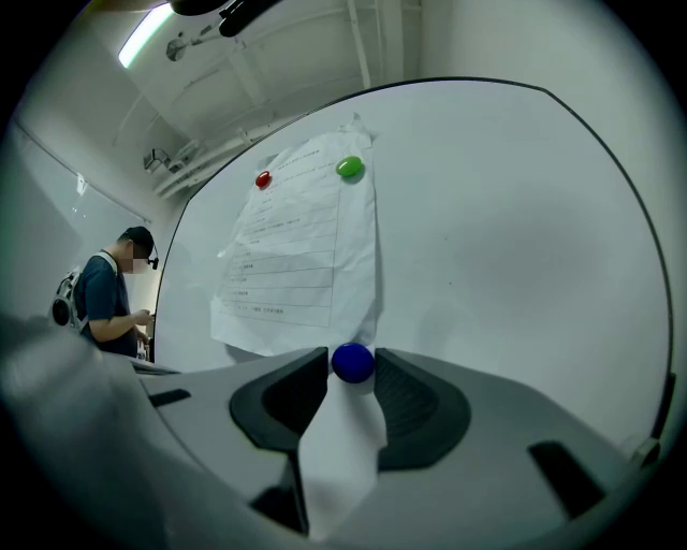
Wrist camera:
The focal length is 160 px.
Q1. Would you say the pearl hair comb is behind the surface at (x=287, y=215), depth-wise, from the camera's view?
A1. No pearl hair comb in view

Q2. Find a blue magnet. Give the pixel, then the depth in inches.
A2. (x=353, y=363), 4 inches

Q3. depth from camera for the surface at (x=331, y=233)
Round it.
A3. 6 inches

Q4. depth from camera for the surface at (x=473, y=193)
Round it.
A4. 4 inches

